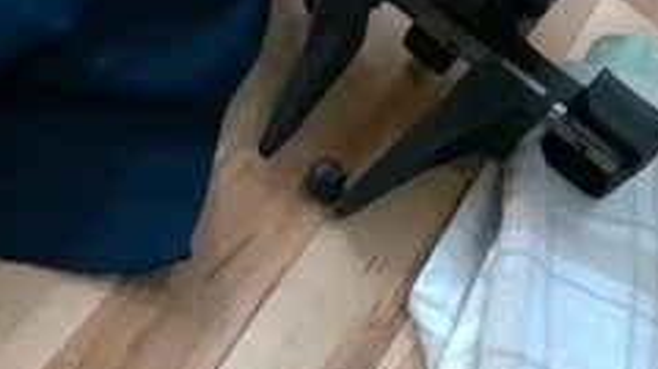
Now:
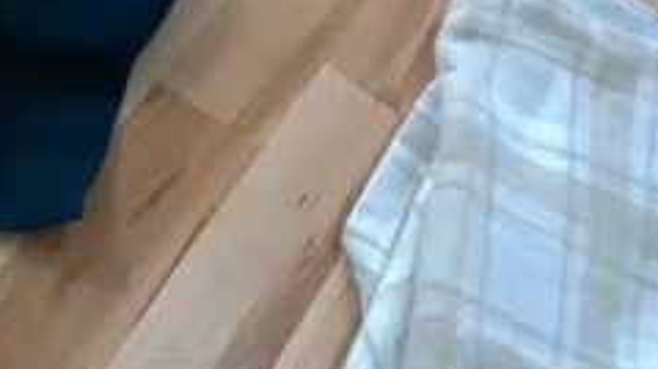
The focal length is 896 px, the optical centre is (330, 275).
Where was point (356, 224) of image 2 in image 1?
[422, 289]
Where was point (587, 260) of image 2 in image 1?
[655, 326]
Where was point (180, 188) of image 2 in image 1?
[251, 251]
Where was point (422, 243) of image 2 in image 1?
[487, 309]
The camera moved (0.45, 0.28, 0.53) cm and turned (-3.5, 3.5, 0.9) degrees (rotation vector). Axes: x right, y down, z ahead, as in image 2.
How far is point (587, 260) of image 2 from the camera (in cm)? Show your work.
In image 1: (655, 326)
Lens distortion: small
Without the rotation = (655, 326) rotated by (3.5, -3.5, -0.9) degrees = (594, 266)
Disparity in x = 594 − 587 = 7 px, too small to triangulate
Estimated depth ≈ 32.7 cm
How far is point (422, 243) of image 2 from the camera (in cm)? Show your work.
In image 1: (487, 309)
Lens distortion: small
Without the rotation = (487, 309) rotated by (3.5, -3.5, -0.9) degrees = (431, 252)
Disparity in x = 431 − 422 = 9 px, too small to triangulate
Estimated depth ≈ 30.0 cm
